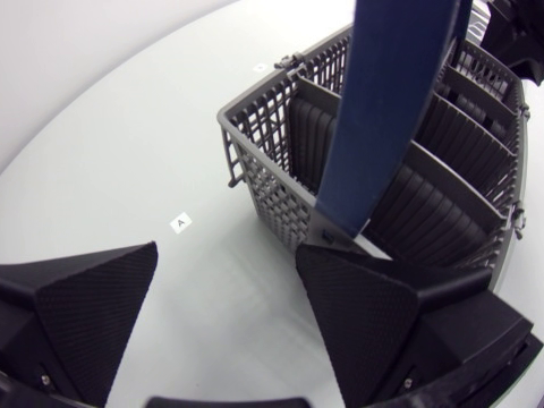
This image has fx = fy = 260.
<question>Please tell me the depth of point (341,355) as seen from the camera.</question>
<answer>Around 7.4 centimetres.</answer>
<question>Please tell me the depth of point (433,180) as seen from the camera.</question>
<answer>Around 11.7 centimetres.</answer>
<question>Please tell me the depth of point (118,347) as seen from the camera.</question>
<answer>Around 6.9 centimetres.</answer>
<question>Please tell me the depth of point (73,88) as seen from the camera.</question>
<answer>Around 34.4 centimetres.</answer>
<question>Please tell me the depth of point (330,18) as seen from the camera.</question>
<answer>Around 38.3 centimetres.</answer>
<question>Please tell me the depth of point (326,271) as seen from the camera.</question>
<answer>Around 8.9 centimetres.</answer>
